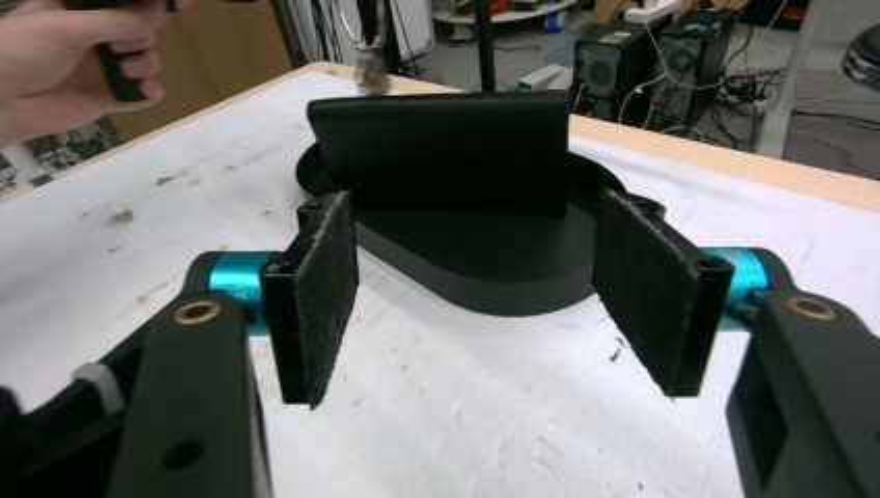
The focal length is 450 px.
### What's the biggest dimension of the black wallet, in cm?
18.6

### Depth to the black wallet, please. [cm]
32.2

